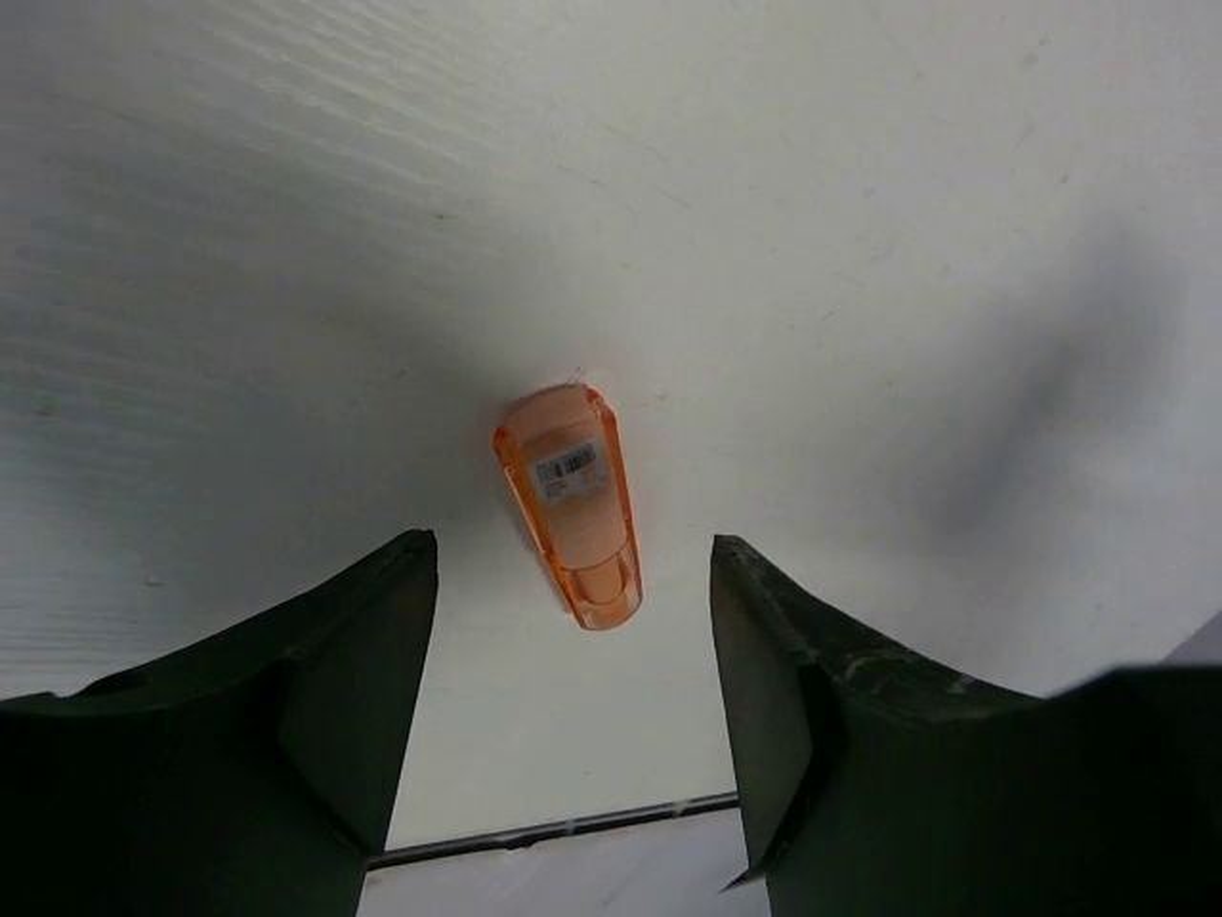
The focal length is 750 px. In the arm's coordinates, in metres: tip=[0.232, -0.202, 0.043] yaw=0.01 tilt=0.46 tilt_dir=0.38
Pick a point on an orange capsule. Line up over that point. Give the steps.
Orange capsule: pixel (558, 440)
Going straight down, the gripper lands at: (529, 480)
Offset right in the image ≈ 0.007 m
Offset up in the image ≈ 0.010 m
Image right, in the arm's axes = (cos(yaw), sin(yaw)) = (cos(0.01), sin(0.01)) = (1.000, 0.010)
Image up, in the arm's axes = (-sin(yaw), cos(yaw)) = (-0.010, 1.000)
Move = offset right * image right + offset up * image up = 0.007 * (1.000, 0.010) + 0.010 * (-0.010, 1.000) = (0.007, 0.010) m
Target = tip + move = (0.232, -0.202) + (0.007, 0.010) = (0.239, -0.192) m
Length of the move = sqrt(0.007^2 + 0.010^2) = 0.012 m
Lined up before the move (within 0.02 m)? 0.012 < 0.02, so yes
